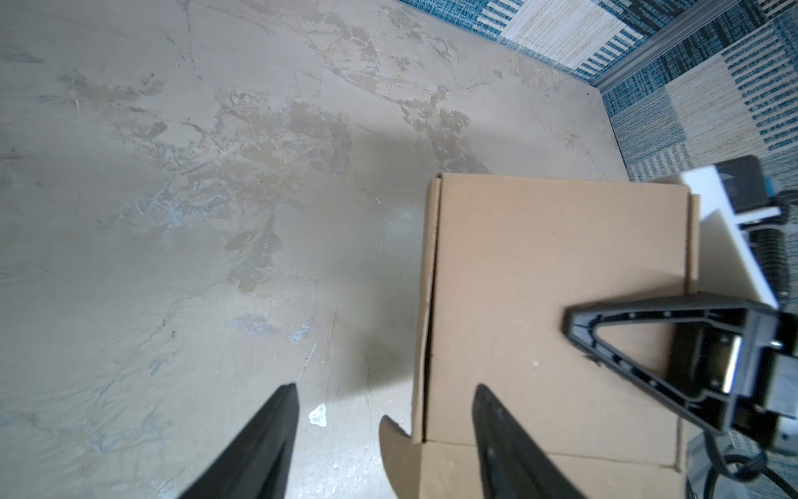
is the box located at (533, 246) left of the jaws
No
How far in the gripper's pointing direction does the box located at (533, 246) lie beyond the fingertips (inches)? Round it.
3 inches in the pointing direction.
